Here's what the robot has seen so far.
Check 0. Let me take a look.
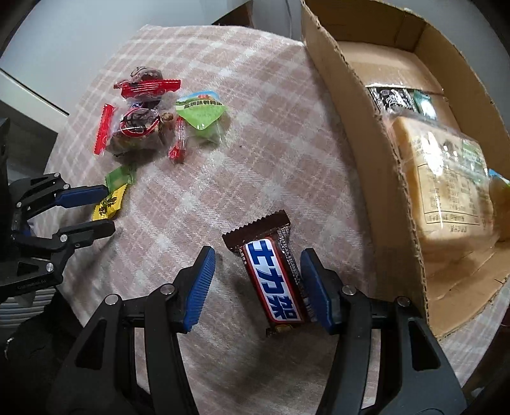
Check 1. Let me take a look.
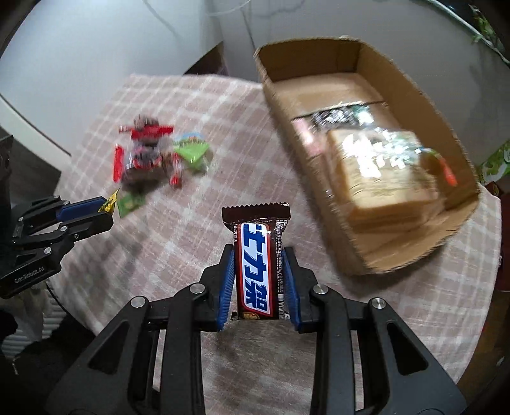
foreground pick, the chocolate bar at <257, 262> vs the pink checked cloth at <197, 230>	The chocolate bar.
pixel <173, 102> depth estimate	252 millimeters.
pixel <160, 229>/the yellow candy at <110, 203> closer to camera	The yellow candy at <110, 203>.
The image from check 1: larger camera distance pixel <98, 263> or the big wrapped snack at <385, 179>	Pixel <98, 263>.
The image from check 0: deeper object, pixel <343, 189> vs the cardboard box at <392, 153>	Pixel <343, 189>.
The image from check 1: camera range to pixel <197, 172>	205 millimeters.
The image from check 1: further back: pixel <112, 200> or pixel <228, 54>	Pixel <228, 54>.
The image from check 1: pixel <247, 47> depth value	544 millimeters.
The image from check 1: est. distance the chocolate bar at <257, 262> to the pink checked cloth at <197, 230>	98 millimeters.
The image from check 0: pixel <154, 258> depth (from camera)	135 millimeters.
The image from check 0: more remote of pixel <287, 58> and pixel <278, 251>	Pixel <287, 58>.
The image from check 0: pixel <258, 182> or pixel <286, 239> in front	Pixel <286, 239>.
